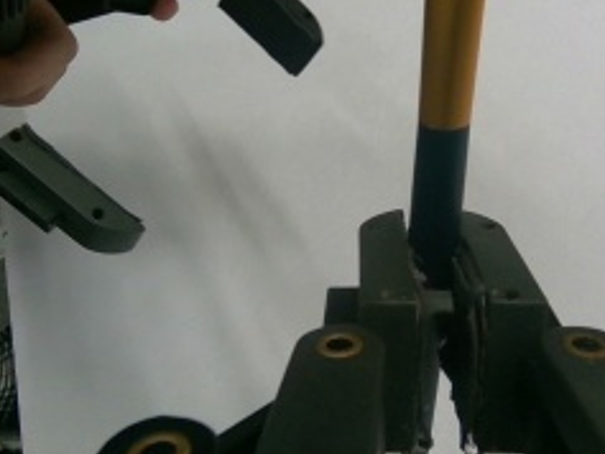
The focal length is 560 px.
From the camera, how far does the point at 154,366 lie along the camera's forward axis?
23.8 centimetres

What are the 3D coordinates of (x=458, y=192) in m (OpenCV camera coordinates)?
(0.026, -0.006, 0.089)

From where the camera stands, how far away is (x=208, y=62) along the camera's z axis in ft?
1.239

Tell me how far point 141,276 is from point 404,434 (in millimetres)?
210

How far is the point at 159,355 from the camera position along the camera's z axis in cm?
24.1

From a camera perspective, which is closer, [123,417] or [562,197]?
[123,417]

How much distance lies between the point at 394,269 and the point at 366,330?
0.014 meters

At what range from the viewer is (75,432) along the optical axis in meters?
0.225

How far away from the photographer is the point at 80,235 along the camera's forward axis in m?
0.154

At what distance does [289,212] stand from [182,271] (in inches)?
2.28

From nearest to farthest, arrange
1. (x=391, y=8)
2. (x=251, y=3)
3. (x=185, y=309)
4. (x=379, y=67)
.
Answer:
(x=251, y=3), (x=185, y=309), (x=379, y=67), (x=391, y=8)

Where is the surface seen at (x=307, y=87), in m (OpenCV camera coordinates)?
(0.004, -0.085, 0.344)

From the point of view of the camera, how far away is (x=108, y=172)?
32.1 centimetres

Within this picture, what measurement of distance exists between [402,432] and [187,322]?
182mm

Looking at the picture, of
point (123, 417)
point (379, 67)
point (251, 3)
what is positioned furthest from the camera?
point (379, 67)

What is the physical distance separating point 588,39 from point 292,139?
0.651ft

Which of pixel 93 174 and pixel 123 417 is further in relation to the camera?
pixel 93 174

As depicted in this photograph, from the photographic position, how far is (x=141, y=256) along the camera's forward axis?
10.94 inches

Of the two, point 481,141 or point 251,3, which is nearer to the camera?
point 251,3

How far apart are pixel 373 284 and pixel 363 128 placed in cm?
24.0

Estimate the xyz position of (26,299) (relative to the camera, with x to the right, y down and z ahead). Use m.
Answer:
(-0.125, 0.034, 0.272)

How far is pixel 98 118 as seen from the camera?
355mm

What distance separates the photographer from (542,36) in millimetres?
340
